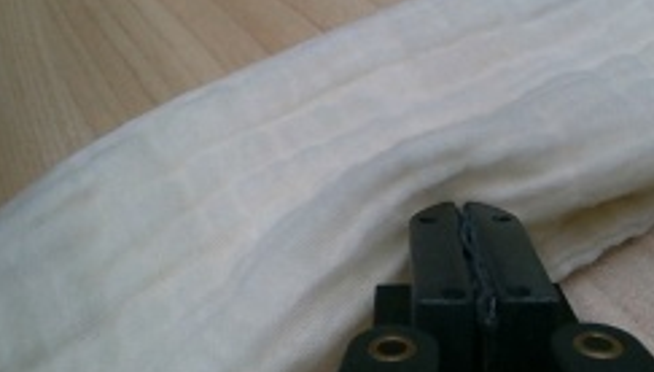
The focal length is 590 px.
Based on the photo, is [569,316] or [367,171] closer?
[569,316]

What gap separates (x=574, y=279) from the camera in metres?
0.11

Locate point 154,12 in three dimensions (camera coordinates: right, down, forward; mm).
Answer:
(-44, -46, 164)

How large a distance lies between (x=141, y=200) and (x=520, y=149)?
2.74 inches

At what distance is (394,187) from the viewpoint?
0.332 ft

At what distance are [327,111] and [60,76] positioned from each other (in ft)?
0.25

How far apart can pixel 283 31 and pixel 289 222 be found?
6.7 centimetres

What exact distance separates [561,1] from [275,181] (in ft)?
0.24

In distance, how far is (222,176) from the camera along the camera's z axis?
0.12 meters

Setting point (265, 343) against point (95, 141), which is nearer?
point (265, 343)

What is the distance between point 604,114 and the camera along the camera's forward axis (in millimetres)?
99

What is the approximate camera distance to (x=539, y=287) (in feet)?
0.23

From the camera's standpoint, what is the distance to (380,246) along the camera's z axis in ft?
0.32

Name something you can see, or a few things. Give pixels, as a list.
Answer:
- cloth (380, 157)

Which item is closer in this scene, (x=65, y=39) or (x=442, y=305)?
(x=442, y=305)

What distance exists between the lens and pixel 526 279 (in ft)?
0.24

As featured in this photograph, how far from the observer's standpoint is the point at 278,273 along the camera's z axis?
9.8 cm

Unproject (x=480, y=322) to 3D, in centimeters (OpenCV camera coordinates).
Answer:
(2.0, 1.8, 7.4)
